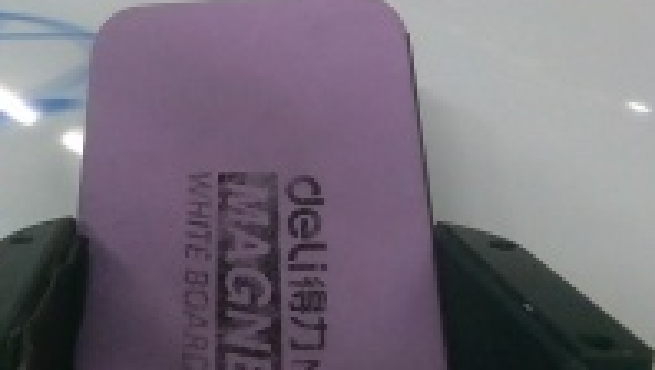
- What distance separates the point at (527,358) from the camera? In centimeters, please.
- It's roughly 7.3 centimeters from the lens.
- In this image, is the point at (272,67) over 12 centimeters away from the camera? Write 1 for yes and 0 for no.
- 0
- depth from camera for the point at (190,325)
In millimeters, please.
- Looks like 81 millimeters.
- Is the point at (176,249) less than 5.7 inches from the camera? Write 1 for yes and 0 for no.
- 1
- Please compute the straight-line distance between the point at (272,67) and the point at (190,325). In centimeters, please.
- About 3.6 centimeters apart.
